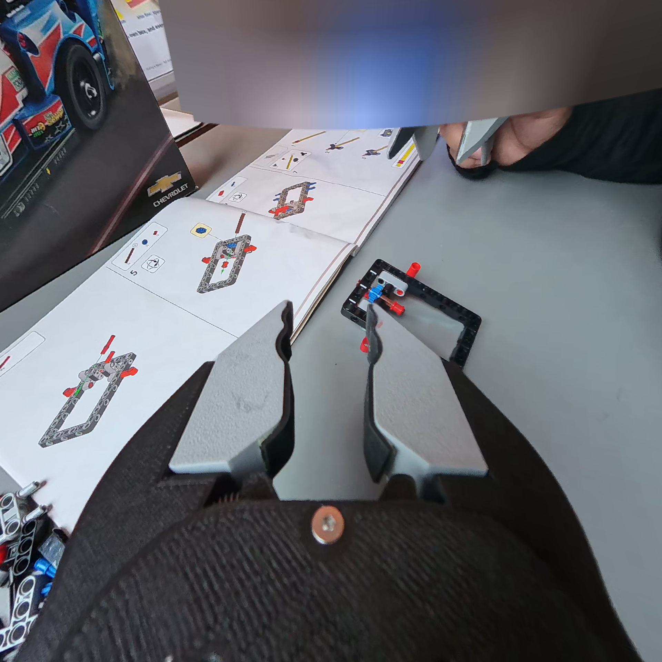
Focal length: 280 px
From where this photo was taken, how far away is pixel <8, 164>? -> ~8.2 inches
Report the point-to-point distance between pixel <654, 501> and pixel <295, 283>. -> ~9.7 inches
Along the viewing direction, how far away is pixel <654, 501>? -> ~5.6 inches
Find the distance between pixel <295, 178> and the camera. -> ~12.9 inches
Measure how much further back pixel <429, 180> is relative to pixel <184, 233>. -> ~2.1 inches
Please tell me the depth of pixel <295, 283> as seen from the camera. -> ~9.0 inches
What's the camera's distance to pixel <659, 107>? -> ~9.6 inches
